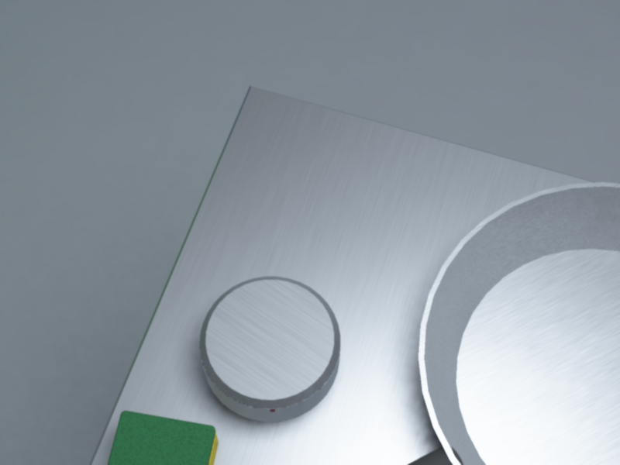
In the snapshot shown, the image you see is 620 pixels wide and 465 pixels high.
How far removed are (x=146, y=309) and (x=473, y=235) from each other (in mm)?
762

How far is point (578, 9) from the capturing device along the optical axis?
1589 millimetres

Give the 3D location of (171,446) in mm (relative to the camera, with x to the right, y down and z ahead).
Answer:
(-80, 124, 642)

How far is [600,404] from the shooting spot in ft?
2.23

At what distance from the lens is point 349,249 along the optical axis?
0.73 m

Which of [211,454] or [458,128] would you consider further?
[458,128]

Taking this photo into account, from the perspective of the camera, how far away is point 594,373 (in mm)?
689

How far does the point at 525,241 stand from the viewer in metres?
0.71

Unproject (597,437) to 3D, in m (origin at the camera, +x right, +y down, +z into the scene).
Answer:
(0.173, 0.124, 0.671)

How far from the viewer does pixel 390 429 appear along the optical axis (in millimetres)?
677

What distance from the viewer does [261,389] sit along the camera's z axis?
0.65m

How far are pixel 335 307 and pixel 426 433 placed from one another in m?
0.10

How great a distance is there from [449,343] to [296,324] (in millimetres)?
96

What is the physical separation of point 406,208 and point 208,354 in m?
0.17

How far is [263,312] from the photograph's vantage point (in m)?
0.67

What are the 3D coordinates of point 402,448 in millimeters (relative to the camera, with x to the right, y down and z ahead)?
(56, 130, 672)

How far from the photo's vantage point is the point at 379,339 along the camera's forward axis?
703 mm

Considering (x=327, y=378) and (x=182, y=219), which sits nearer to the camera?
(x=327, y=378)

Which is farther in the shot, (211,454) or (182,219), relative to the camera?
(182,219)

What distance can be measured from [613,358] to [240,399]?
0.769ft

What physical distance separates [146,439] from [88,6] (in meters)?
1.07
